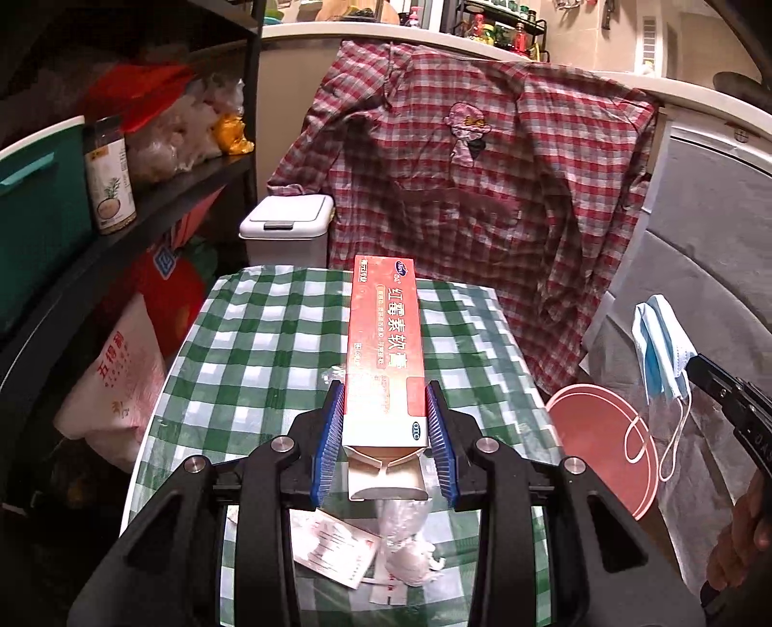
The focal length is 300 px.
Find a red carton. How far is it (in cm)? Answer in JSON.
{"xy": [384, 414], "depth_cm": 11.1}
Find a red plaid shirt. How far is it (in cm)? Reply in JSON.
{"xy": [505, 177], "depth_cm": 57.9}
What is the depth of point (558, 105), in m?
0.401
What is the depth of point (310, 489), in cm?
6.4
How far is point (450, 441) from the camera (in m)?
0.080
